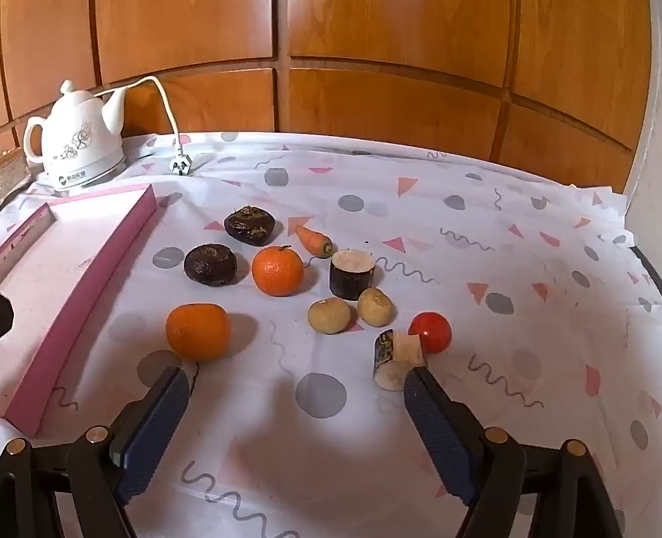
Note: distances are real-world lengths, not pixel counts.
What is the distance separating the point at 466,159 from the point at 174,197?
0.460m

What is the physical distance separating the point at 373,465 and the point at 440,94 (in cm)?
52.2

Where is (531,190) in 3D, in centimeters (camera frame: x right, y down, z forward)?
(35.8, -14.0, 46.8)

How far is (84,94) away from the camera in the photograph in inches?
13.54

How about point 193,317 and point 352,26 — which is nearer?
point 193,317

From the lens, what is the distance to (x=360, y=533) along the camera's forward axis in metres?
0.113

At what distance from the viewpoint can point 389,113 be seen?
1.568 feet

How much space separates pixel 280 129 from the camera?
516 mm

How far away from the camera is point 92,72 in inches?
16.24

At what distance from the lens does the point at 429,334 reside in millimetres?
201

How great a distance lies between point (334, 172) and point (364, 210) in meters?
0.065

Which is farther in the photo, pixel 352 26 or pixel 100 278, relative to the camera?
pixel 352 26

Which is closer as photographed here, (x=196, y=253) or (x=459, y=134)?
(x=196, y=253)

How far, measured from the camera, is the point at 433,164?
482 millimetres

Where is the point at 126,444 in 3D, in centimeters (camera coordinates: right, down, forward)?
(-5.0, 4.4, 5.8)

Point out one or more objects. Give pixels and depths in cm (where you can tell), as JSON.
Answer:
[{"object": "small carrot", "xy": [314, 238], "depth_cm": 28.3}, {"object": "red tomato", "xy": [430, 332], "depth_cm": 20.2}, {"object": "dark round fruit", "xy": [210, 265], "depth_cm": 23.1}, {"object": "patterned tablecloth", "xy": [405, 169]}]

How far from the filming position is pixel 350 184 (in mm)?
388

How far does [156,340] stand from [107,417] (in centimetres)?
6.7
